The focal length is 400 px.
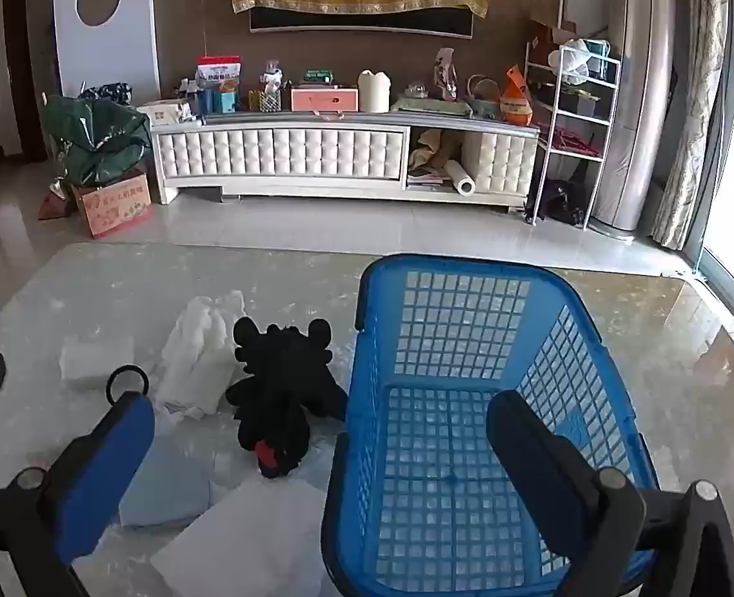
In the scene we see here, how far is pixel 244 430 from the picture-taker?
29.5 centimetres

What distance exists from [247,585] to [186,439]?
0.140 m

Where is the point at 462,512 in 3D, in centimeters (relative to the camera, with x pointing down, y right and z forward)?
(16.3, 7.7, 26.5)

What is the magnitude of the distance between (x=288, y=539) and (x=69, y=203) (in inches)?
77.03

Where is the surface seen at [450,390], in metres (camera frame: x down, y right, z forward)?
(0.087, 0.080, 0.365)

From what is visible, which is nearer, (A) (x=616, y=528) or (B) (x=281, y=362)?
(A) (x=616, y=528)

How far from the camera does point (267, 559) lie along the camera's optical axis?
22.8 centimetres

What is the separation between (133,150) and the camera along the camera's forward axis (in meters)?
1.314

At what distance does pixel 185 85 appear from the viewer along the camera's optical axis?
1.469 meters

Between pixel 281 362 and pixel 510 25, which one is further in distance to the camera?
pixel 510 25

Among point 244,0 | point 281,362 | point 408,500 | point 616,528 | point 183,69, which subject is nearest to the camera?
point 616,528

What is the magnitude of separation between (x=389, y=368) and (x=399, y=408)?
38 mm

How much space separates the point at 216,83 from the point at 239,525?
161.6 cm

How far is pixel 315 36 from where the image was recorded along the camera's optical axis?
57.60 inches

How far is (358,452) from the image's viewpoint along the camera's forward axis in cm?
18.1

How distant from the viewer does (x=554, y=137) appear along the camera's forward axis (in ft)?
4.930

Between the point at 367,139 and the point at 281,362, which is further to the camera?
the point at 367,139

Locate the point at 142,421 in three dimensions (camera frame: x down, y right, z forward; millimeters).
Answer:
(34, -59, 89)

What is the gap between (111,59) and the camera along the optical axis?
140.5 cm

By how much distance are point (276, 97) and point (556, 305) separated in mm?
1409

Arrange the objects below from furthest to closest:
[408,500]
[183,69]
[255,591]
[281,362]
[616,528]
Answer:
1. [183,69]
2. [281,362]
3. [408,500]
4. [255,591]
5. [616,528]

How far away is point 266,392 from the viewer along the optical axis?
307 mm

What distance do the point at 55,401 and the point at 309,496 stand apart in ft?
0.912
